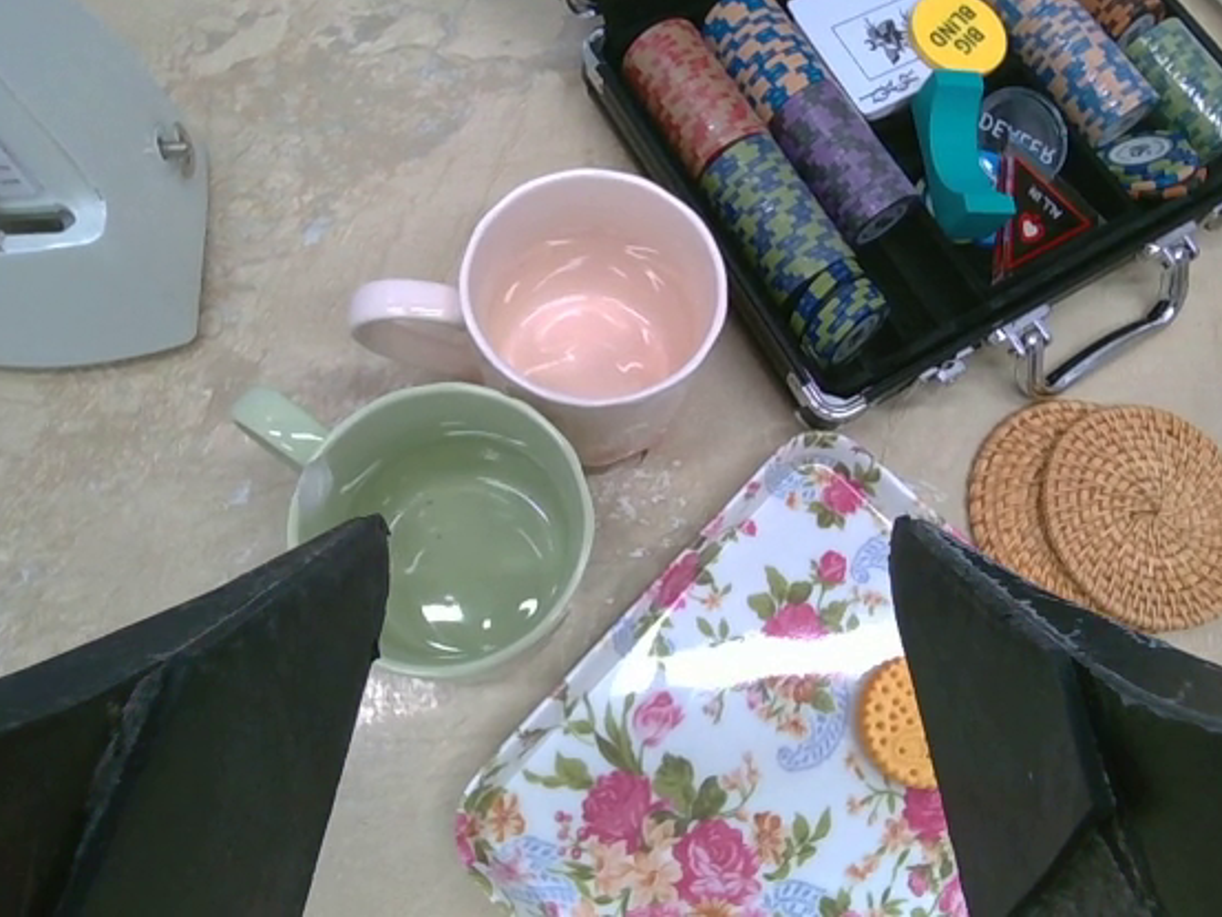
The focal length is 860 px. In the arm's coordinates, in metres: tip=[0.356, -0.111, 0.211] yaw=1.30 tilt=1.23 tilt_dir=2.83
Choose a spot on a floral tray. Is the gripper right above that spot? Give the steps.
Floral tray: at (692, 778)
Spot straight below the gripper: (598, 644)
Offset right in the image ≈ 0.037 m
Offset up in the image ≈ -0.046 m
Image right, in the arm's axes = (cos(yaw), sin(yaw)) = (cos(1.30), sin(1.30)) = (0.267, 0.964)
Image up, in the arm's axes = (-sin(yaw), cos(yaw)) = (-0.964, 0.267)
Move = offset right × image right + offset up × image up = 0.037 × (0.267, 0.964) + (-0.046) × (-0.964, 0.267) = (0.054, 0.023) m
Target = tip + move = (0.356, -0.111) + (0.054, 0.023) = (0.410, -0.088) m
Distance to move = √(0.054² + 0.023²) = 0.059 m
Lined up (within 0.02 m)? 0.059 ≥ 0.02, so no
